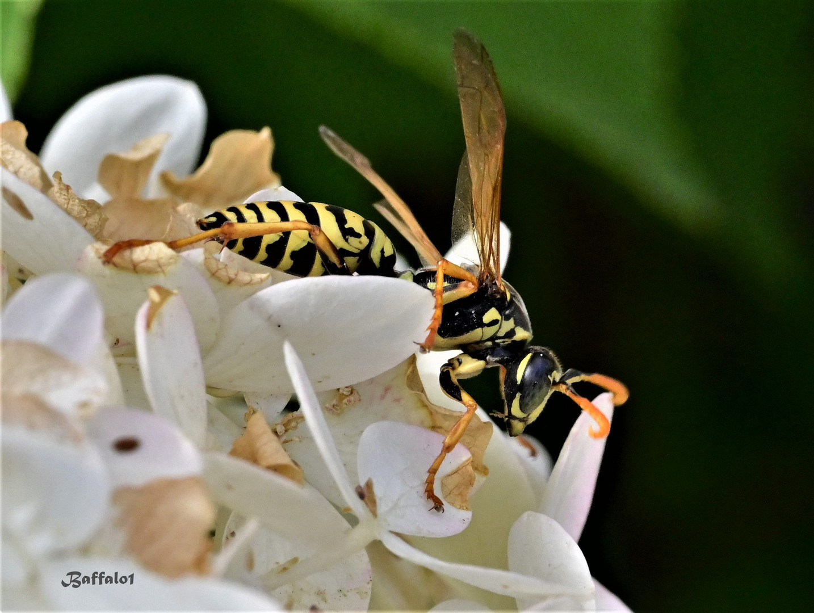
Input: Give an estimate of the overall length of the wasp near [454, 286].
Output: 2.4cm
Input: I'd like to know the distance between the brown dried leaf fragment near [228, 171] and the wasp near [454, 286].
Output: 1.6cm
